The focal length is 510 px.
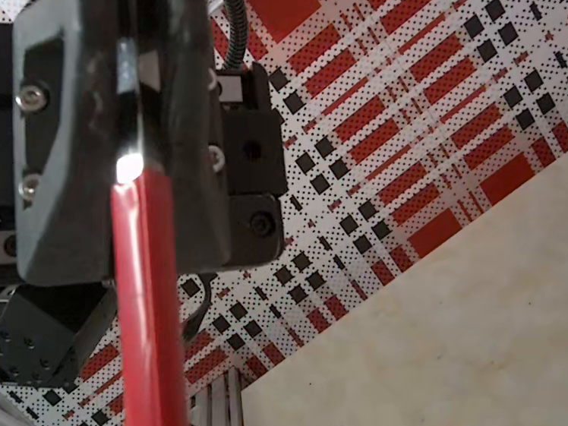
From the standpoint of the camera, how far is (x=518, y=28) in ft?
2.152

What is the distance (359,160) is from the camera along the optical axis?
2.216 ft

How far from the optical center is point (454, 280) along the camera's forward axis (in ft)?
1.919

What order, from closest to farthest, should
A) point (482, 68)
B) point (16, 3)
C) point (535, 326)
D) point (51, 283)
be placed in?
point (51, 283) < point (535, 326) < point (16, 3) < point (482, 68)

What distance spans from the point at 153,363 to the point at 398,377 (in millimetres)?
484

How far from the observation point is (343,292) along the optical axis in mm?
727

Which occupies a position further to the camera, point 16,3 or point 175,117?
point 16,3

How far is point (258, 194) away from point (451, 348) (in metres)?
0.412

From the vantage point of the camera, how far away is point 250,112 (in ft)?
0.553

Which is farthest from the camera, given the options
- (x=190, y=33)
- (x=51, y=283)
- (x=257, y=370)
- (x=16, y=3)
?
(x=257, y=370)

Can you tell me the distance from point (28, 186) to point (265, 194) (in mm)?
69

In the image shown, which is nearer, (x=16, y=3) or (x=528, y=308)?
(x=528, y=308)

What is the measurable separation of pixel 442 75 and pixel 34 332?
570 mm

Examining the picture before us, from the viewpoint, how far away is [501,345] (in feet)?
1.579

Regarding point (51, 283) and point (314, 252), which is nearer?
point (51, 283)

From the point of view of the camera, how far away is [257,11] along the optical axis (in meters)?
0.601

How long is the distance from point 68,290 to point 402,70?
1.717 ft

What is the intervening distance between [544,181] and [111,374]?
23.92 inches

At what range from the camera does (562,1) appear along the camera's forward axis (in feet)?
2.144

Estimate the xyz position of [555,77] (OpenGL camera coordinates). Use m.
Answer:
(0.340, 0.162, -0.681)

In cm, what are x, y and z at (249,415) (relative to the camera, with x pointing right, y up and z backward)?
(-4.5, -23.1, -62.9)

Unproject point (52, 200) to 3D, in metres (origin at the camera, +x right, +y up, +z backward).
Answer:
(-0.049, 0.003, -0.102)

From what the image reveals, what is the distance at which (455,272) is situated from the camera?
0.597 metres
